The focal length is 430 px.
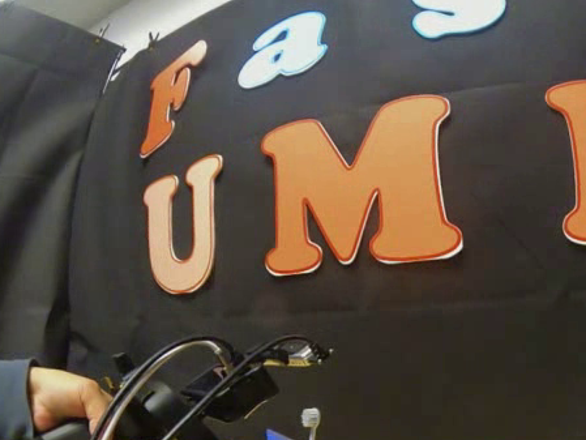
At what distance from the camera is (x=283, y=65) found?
0.868 m

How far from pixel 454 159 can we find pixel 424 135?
0.072 meters

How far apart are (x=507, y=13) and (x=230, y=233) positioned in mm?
699

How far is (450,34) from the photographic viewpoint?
663 mm

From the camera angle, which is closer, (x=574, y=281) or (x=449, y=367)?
(x=574, y=281)

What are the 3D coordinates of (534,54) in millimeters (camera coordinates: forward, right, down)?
(568, 356, -336)

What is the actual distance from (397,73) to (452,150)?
0.210 m

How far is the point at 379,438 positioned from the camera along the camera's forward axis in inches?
24.35

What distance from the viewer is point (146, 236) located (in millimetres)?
1033

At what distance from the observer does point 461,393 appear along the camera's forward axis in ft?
1.799

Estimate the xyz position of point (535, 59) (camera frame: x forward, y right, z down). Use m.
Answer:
(0.565, 0.357, -0.323)

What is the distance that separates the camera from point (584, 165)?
19.33 inches

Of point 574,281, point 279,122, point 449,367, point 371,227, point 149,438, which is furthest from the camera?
point 279,122

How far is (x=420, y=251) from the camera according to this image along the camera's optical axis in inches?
24.07

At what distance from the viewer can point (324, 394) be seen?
0.686m

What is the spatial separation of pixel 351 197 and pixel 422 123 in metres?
0.180

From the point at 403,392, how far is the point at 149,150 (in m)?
0.934

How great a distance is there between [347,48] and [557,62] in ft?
1.315

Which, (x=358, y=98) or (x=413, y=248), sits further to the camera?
(x=358, y=98)

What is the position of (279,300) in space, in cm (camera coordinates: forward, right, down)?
(76.0, -2.7, 16.3)

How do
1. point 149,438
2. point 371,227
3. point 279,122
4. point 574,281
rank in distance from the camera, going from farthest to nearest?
point 279,122 → point 371,227 → point 574,281 → point 149,438

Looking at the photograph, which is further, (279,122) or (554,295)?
(279,122)

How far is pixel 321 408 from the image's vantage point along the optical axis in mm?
688
